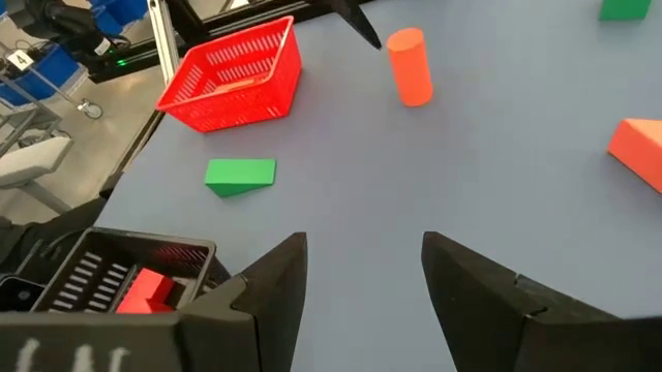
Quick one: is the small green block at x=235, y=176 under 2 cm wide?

no

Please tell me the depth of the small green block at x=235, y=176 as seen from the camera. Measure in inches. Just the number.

12.3

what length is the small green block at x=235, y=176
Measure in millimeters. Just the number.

65

